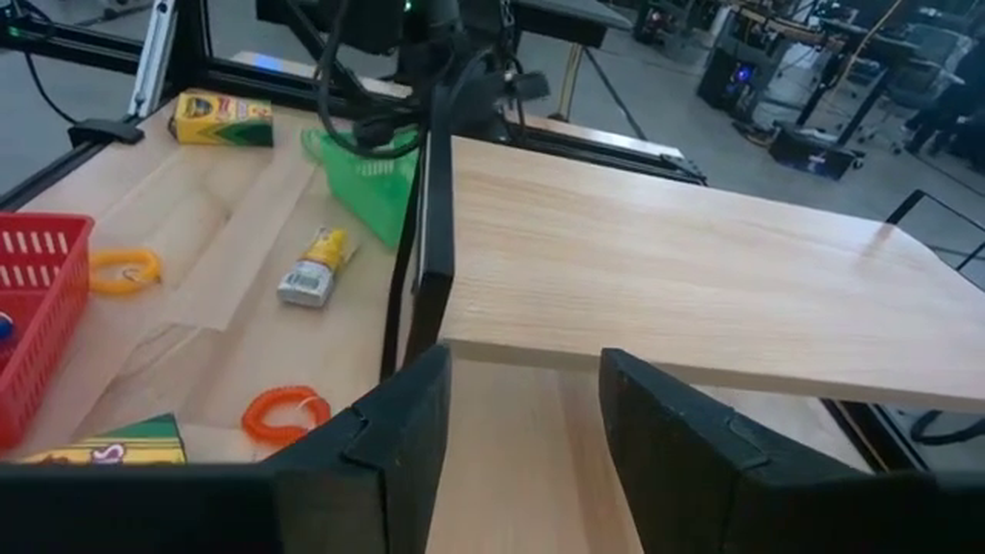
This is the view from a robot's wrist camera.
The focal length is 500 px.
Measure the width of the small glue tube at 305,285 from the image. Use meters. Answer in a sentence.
The true width of the small glue tube at 305,285 is 0.031 meters.
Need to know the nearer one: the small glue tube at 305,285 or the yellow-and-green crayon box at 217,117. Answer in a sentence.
Of the small glue tube at 305,285 and the yellow-and-green crayon box at 217,117, the shallower in depth is the small glue tube.
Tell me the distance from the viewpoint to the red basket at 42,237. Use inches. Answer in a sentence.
The red basket at 42,237 sits 12.8 inches from the camera.
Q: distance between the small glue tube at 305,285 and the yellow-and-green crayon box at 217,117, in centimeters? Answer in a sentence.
The distance of the small glue tube at 305,285 from the yellow-and-green crayon box at 217,117 is about 28.2 centimeters.
